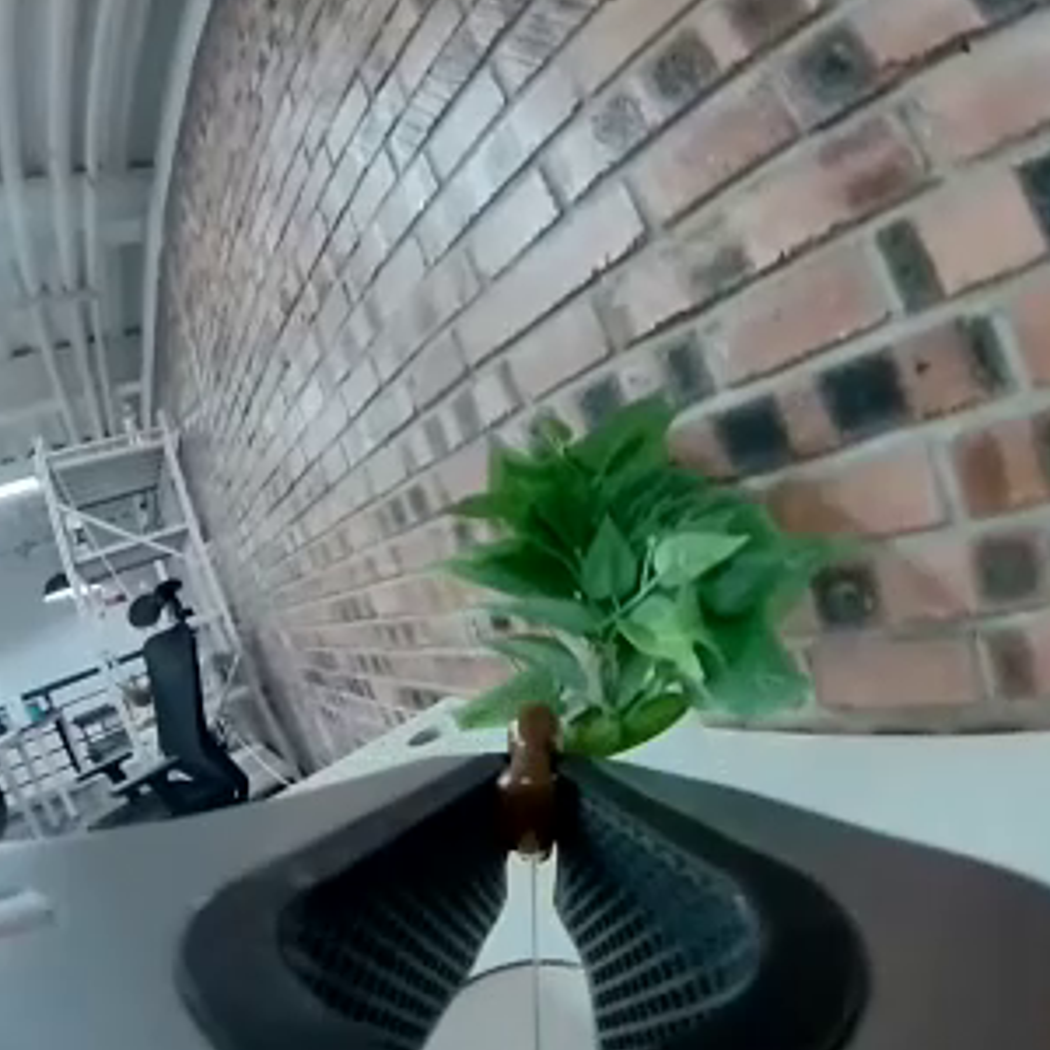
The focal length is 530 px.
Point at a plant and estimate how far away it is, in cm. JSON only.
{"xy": [649, 582], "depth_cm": 26.5}
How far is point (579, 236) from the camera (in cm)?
38.4
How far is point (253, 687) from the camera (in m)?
2.182
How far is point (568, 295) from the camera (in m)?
0.410
